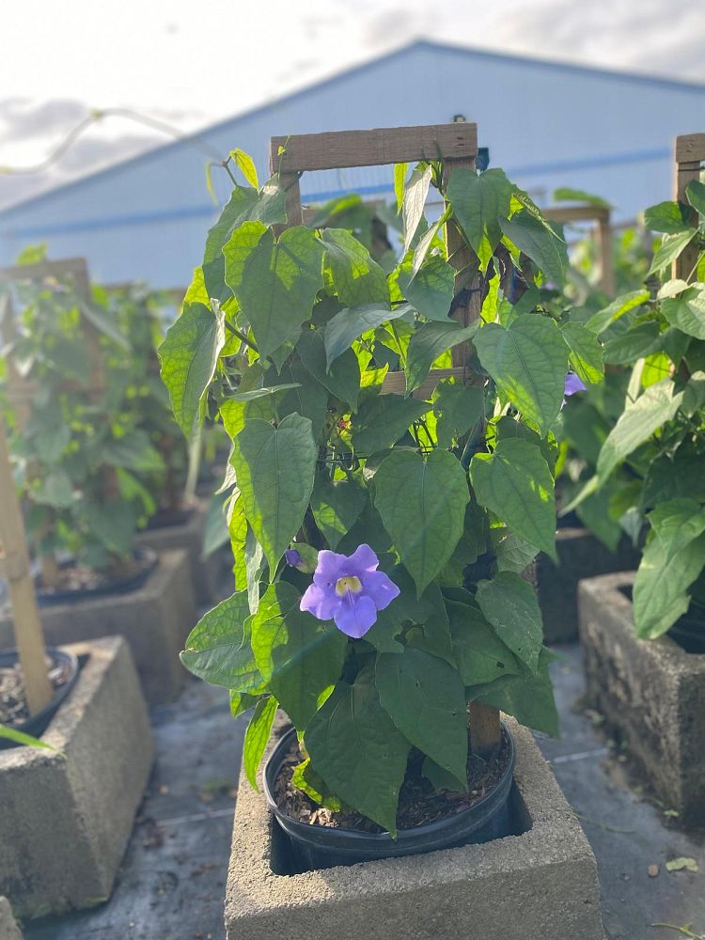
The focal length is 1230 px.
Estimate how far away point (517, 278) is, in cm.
130.6
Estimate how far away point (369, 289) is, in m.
1.24
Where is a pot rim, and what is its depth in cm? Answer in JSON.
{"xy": [381, 836], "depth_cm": 126.3}
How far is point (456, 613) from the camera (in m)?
1.30
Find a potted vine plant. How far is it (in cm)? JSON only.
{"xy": [380, 504], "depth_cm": 117.6}
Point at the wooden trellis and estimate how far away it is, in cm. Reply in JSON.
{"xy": [458, 255], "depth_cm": 128.3}
